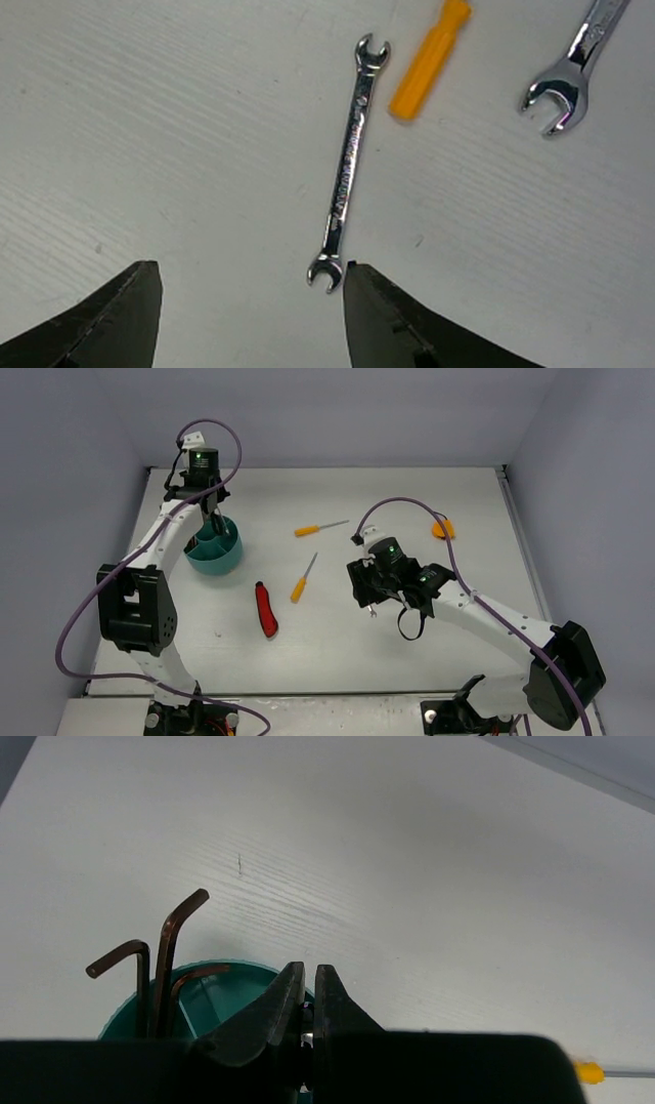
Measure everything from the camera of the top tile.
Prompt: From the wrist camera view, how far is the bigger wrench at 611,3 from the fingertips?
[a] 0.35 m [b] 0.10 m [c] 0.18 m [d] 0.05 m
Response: c

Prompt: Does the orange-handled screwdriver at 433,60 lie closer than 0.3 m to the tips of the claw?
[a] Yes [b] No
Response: a

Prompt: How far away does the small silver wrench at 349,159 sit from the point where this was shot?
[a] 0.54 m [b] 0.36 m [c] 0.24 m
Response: c

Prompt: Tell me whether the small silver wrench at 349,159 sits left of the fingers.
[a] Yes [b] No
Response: b

